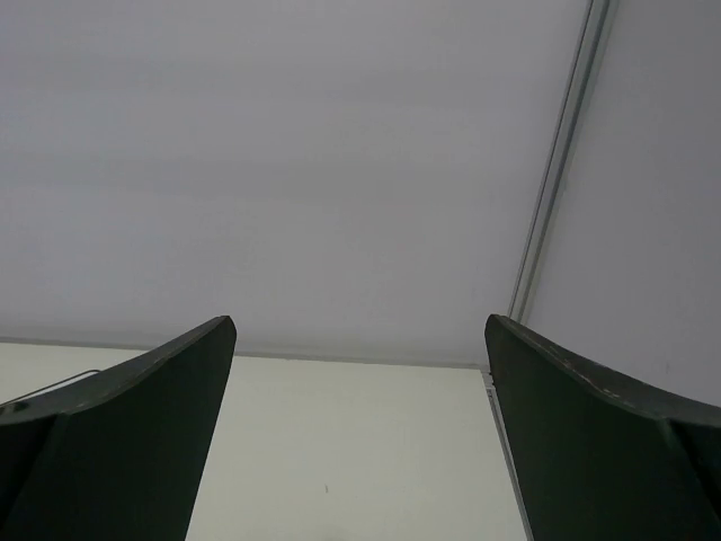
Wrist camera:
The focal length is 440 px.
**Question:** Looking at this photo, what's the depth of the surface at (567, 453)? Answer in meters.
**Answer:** 0.093 m

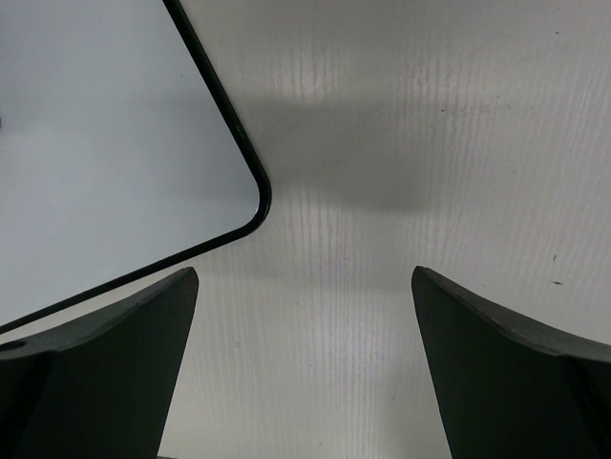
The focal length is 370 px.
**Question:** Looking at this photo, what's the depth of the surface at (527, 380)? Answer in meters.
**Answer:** 0.073 m

